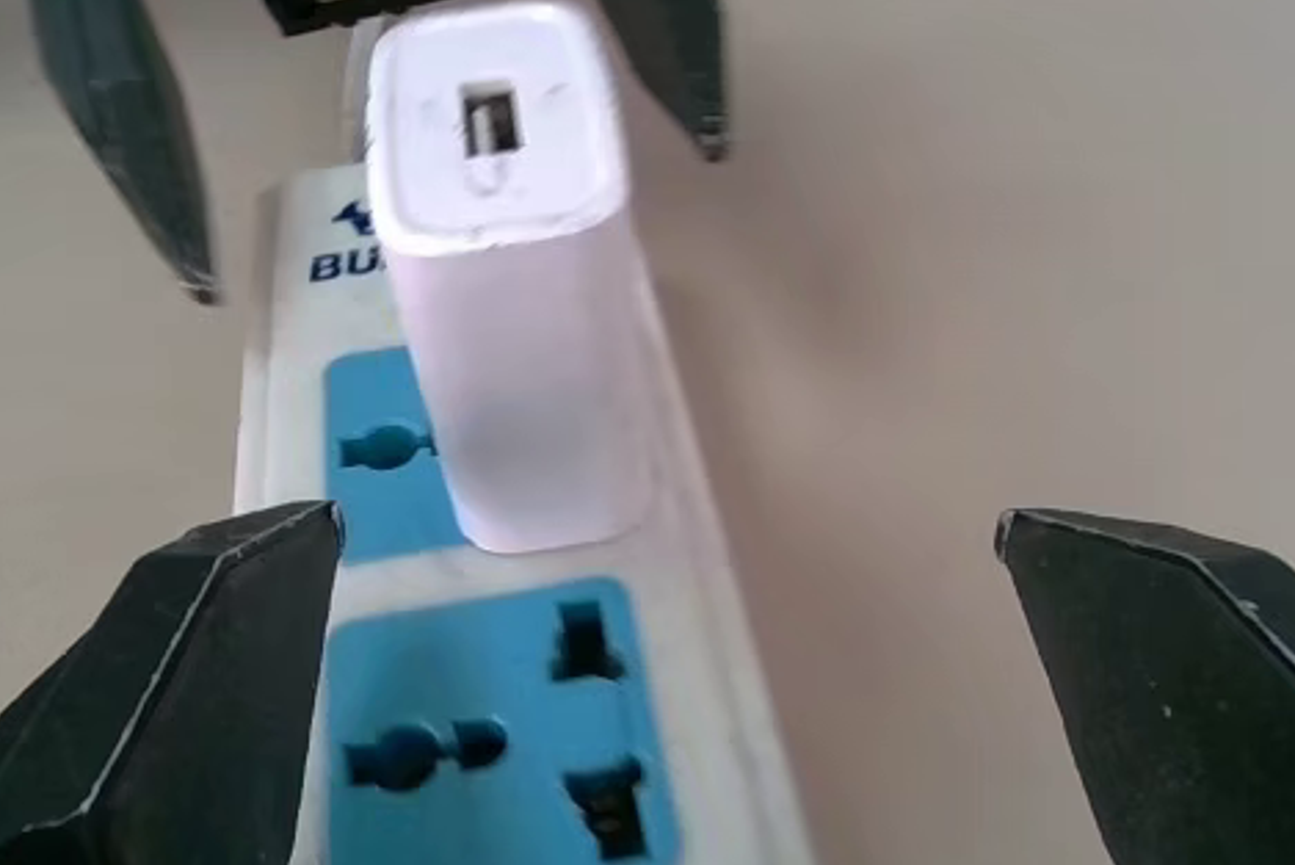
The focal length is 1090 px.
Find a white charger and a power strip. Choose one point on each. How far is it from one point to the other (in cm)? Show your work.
White charger: pixel (495, 122), depth ≈ 11.7 cm
Power strip: pixel (550, 786), depth ≈ 11.6 cm
Difference across the image ≈ 7.2 cm
Depth difference = 11.7 - 11.6 = 0.1 cm
Straight-line distance = √(difference across the image² + depth difference²) = √(7.2² + 0.1²) = 7.2 cm
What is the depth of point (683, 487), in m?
0.141
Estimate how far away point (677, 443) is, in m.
0.147
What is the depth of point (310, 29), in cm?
19.8
